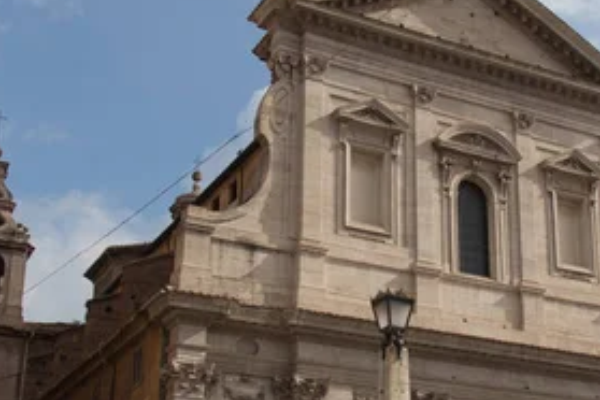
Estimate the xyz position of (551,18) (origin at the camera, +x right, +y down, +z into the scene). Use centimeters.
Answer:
(780, -563, 3705)

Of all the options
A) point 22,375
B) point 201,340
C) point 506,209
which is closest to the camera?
point 201,340

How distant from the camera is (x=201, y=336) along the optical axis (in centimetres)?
2883

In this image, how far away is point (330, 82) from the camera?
109 feet

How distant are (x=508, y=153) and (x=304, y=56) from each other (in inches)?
269

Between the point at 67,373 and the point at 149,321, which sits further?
the point at 67,373

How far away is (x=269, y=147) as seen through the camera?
32.0 m

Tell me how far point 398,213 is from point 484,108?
486 centimetres

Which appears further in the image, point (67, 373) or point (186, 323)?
point (67, 373)

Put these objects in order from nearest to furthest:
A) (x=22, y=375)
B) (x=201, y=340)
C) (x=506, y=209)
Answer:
(x=201, y=340) < (x=506, y=209) < (x=22, y=375)

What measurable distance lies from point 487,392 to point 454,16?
11.5m

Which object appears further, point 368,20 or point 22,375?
point 22,375

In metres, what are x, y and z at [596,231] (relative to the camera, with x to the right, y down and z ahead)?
(8.96, 0.93, 35.62)

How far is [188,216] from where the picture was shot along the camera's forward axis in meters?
30.1

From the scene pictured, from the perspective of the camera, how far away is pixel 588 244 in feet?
116

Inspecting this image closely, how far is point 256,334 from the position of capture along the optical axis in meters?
29.8

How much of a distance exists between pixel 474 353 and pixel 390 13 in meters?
10.2

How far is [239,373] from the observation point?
96.3 ft

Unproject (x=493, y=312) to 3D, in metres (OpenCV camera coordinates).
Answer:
(5.40, 3.14, 33.00)

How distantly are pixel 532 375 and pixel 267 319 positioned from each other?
7909 mm

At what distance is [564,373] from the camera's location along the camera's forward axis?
32804mm

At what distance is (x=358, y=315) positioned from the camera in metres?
31.0

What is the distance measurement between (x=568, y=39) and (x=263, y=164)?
1142 centimetres
